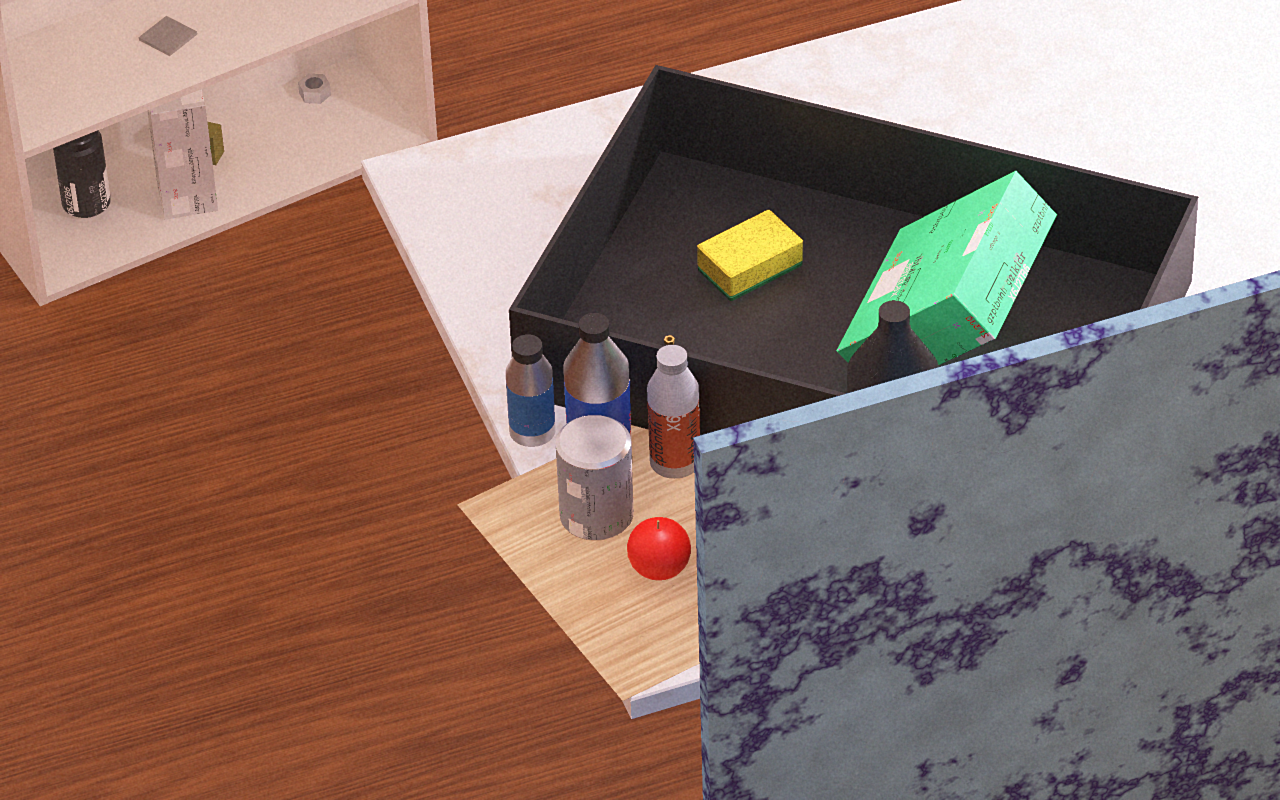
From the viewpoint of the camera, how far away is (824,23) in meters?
6.44

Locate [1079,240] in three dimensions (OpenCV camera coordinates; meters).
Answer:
(0.460, -0.167, 4.862)

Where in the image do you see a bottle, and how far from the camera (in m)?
[672, 414], 4.600 m

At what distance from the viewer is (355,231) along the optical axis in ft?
20.24

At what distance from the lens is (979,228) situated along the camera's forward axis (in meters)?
4.68

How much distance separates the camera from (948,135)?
16.468 ft

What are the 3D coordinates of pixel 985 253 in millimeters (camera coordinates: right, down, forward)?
(346, -147, 4652)

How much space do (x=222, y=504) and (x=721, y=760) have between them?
1.76 meters

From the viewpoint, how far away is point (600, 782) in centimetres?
548.1

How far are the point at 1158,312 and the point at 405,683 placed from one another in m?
1.81

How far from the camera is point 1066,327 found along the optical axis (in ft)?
15.75

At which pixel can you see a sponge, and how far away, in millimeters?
(749,255), 4836 millimeters

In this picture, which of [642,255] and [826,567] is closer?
[826,567]

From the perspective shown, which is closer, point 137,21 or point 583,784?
point 583,784

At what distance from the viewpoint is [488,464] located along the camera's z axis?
19.214ft

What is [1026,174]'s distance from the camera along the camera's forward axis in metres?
4.83

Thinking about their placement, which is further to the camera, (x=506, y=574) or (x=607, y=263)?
(x=506, y=574)

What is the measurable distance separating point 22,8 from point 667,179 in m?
1.37

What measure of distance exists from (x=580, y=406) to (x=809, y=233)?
44.2 centimetres
